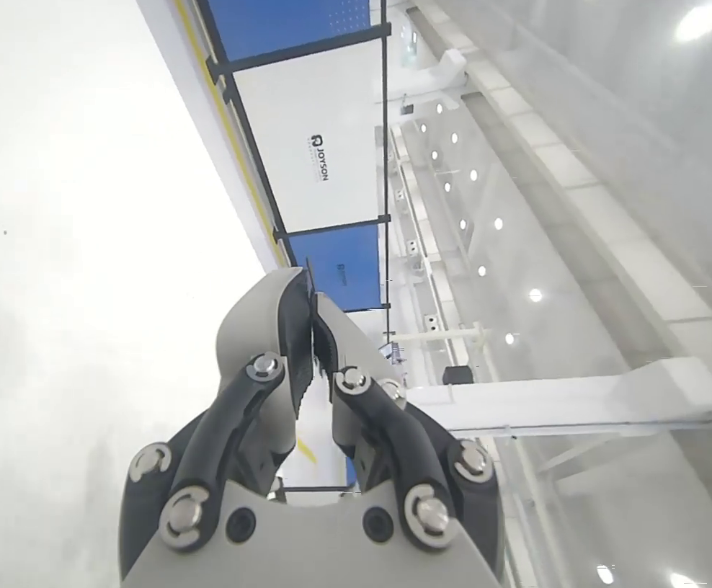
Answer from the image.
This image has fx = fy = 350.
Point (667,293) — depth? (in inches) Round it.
104
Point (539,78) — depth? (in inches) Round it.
153
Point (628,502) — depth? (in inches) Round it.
118
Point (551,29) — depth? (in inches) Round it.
143
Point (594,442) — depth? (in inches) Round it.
130
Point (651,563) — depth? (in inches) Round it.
108
